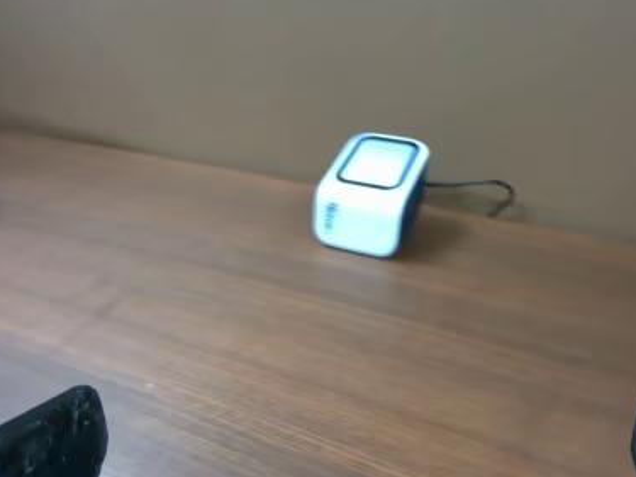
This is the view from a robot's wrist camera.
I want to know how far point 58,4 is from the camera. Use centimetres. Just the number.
80.1
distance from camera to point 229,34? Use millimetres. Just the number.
695
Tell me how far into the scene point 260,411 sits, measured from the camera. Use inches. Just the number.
14.3
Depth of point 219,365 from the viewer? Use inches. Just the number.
15.9
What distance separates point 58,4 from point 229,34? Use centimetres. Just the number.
29.0
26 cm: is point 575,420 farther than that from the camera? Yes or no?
Yes.
